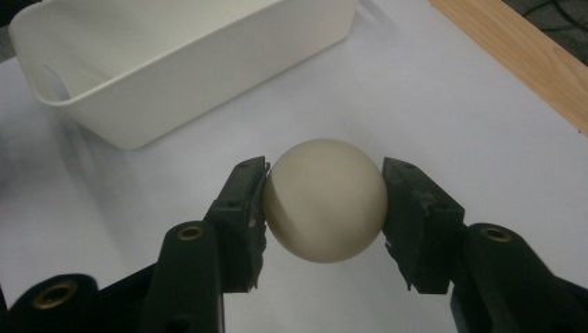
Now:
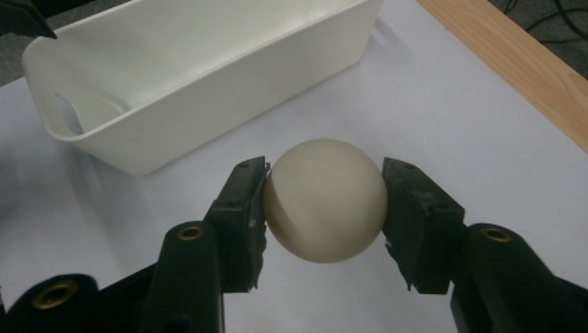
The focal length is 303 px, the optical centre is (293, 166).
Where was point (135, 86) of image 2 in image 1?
[124, 63]
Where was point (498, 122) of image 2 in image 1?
[482, 94]
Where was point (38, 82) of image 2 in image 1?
[25, 52]
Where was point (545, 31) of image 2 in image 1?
[538, 19]
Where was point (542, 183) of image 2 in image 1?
[525, 152]
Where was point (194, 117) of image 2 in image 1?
[182, 87]
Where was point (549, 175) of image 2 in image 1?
[532, 144]
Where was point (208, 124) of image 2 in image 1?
[196, 96]
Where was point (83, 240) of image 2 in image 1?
[75, 213]
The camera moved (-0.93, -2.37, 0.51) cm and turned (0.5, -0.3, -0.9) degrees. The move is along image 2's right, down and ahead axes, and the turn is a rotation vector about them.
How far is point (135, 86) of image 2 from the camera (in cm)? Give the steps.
In image 1: (124, 63)
Lens distortion: small
Corrected for the turn = (124, 63) rotated by (-0.5, 0.3, 0.9) degrees = (128, 64)
Shift in y = 64 − 86 = -22 px
Pixels from centre = 64 − 166 = -102 px
Depth = (focal length × move down − pixels from centre × move ahead) ÷ shift = (303 × (-2.37) − (-102) × 0.51) ÷ (-22) = (-718.11 − (-52.02)) ÷ (-22) = -666.09 ÷ (-22) = 30.3 cm
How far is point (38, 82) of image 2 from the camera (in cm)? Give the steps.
In image 1: (25, 52)
Lens distortion: small
Corrected for the turn = (25, 52) rotated by (-0.5, 0.3, 0.9) degrees = (30, 51)
Shift in y = 51 − 82 = -31 px
Pixels from centre = 51 − 166 = -115 px
Depth = (focal length × move down − pixels from centre × move ahead) ÷ shift = (303 × (-2.37) − (-115) × 0.51) ÷ (-31) = (-718.11 − (-58.65)) ÷ (-31) = -659.46 ÷ (-31) = 21.3 cm
